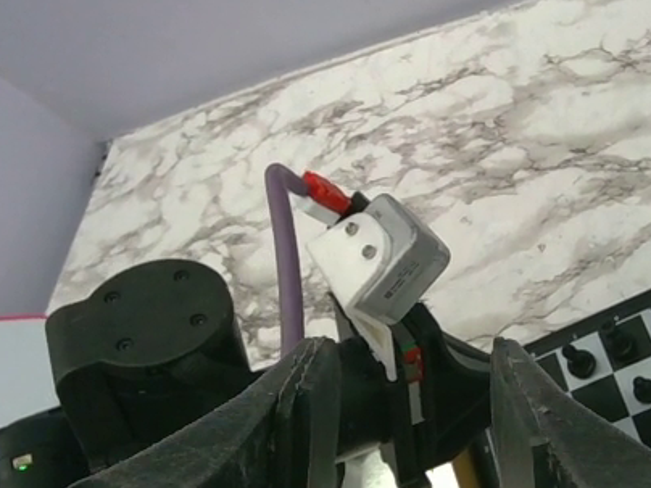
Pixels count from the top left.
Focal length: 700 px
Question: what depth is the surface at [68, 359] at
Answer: 10.4in

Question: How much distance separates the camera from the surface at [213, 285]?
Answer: 11.3in

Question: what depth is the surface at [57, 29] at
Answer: 35.4in

